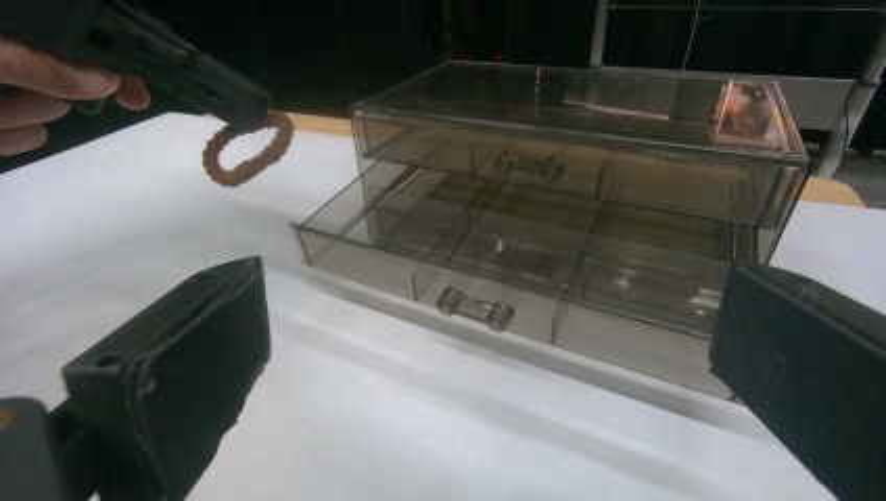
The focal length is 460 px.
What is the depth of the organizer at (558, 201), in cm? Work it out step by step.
True size ≈ 23.2 cm
Opposite edges: (354, 123), (773, 247)
Apparent size = √((773 - 354)² + (247 - 123)²) = 437 px
Depth = focal length · true size / apparent size = 460 · 23.2 / 437 = 24.4 cm
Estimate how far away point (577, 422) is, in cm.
20.8
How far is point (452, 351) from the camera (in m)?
0.248
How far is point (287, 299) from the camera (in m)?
0.291
